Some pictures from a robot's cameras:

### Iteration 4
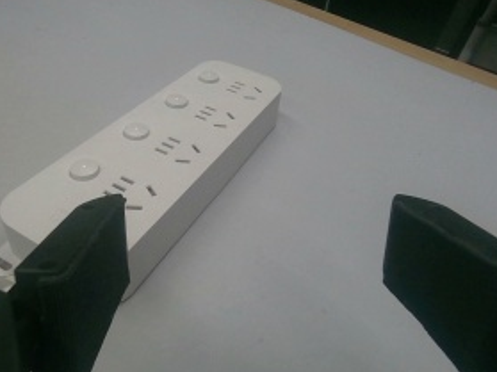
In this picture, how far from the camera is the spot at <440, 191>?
0.279 metres.
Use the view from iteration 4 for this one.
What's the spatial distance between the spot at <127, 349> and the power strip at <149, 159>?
0.096 metres.

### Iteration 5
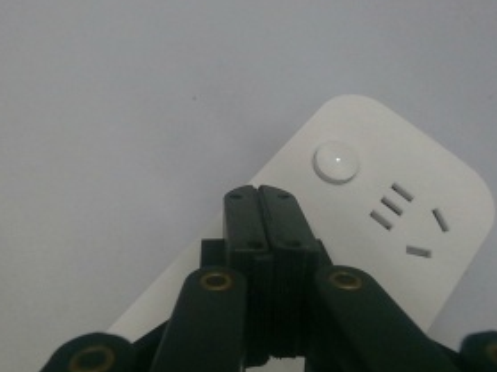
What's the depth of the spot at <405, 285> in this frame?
0.118 metres.
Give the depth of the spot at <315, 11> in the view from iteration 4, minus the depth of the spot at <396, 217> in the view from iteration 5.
0.458 metres.
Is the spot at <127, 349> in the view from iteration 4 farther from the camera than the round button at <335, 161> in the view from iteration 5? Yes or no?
Yes.
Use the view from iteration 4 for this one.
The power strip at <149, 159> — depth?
0.204 metres.
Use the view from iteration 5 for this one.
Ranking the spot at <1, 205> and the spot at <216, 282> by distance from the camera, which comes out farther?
The spot at <1, 205>.
